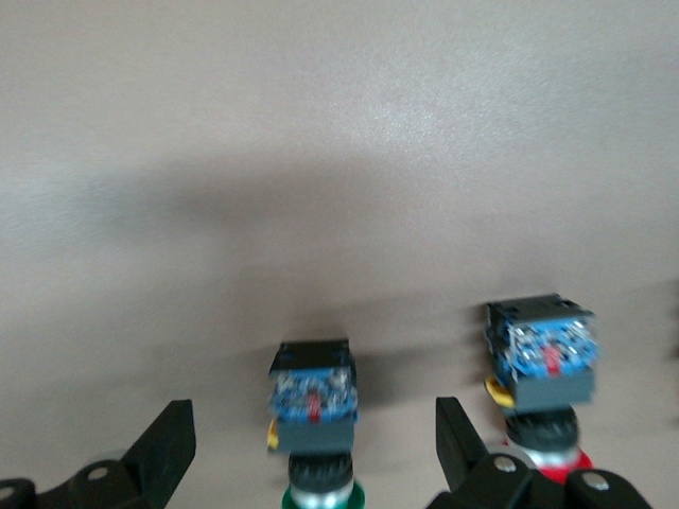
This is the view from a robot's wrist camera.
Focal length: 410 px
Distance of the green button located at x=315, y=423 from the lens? Approximately 16.4 cm.
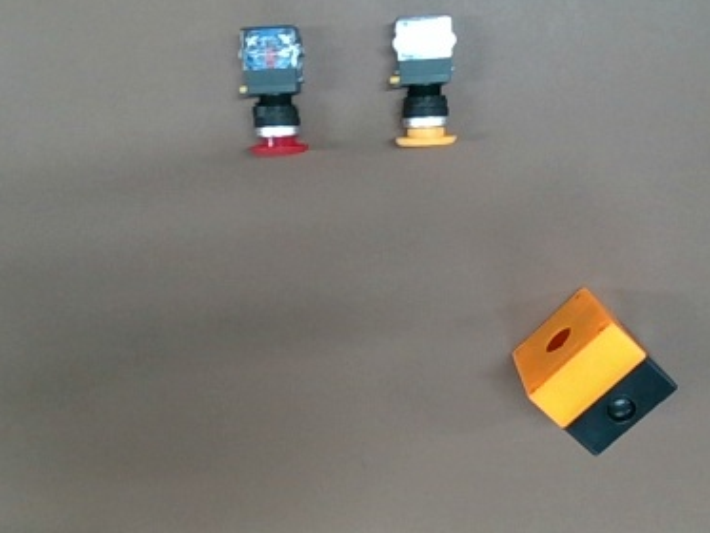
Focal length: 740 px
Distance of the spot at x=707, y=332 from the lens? Approximately 52.6 cm.
